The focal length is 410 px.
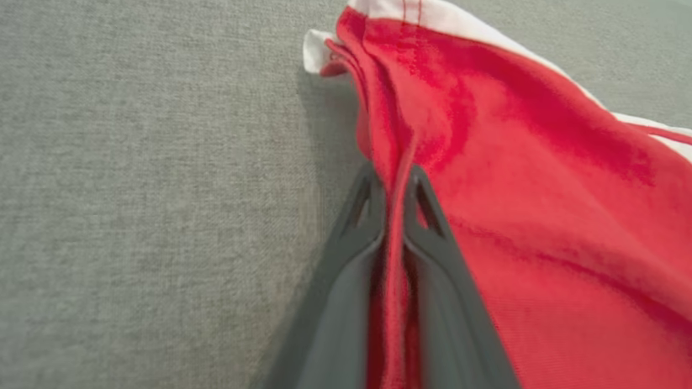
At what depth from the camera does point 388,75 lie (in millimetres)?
118

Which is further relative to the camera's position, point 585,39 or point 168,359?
point 585,39

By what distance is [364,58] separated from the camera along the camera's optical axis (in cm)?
12.0

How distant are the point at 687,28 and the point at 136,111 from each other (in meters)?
0.432

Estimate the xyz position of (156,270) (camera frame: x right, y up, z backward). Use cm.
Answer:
(-4.6, -1.9, -10.6)

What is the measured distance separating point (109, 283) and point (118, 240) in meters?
0.011

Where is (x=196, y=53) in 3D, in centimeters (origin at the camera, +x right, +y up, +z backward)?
(-5.1, 4.9, -14.0)

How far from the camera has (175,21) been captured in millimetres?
145

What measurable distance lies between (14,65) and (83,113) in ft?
0.086

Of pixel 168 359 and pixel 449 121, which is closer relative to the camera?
pixel 168 359

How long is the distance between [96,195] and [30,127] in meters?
0.028

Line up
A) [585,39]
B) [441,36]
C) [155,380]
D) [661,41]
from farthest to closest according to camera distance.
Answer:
1. [661,41]
2. [585,39]
3. [441,36]
4. [155,380]

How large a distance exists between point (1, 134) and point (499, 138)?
141 millimetres

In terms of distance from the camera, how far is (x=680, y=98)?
232 millimetres

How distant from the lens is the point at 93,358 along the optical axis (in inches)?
3.73

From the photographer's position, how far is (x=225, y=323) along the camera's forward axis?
105 millimetres

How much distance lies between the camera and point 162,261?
0.351ft

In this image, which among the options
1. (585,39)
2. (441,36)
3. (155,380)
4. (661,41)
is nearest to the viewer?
(155,380)

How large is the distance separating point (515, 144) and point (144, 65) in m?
0.123

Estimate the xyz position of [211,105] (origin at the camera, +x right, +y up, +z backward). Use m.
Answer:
(-0.043, 0.029, -0.132)

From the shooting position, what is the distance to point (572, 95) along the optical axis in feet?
0.430

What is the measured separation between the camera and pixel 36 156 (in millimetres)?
110
